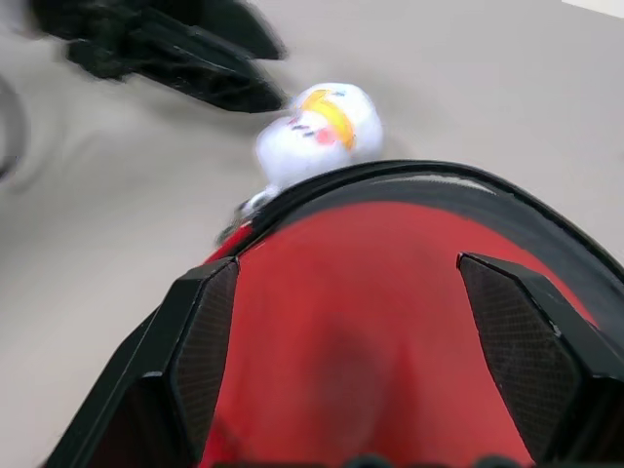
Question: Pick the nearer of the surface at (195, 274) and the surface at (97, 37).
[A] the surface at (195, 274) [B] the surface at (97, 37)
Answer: A

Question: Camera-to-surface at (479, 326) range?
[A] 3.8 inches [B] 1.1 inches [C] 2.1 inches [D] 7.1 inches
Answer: A

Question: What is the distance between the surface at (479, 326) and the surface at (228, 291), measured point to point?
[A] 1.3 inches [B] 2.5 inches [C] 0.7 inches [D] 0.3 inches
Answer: B

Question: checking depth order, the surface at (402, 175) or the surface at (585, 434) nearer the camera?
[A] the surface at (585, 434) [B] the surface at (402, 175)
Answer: A

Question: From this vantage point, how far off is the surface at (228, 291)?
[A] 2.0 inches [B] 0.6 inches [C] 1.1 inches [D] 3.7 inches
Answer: D

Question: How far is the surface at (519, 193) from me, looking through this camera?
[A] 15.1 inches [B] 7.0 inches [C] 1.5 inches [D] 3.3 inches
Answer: B

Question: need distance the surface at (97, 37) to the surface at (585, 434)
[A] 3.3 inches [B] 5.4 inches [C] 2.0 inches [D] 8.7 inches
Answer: D

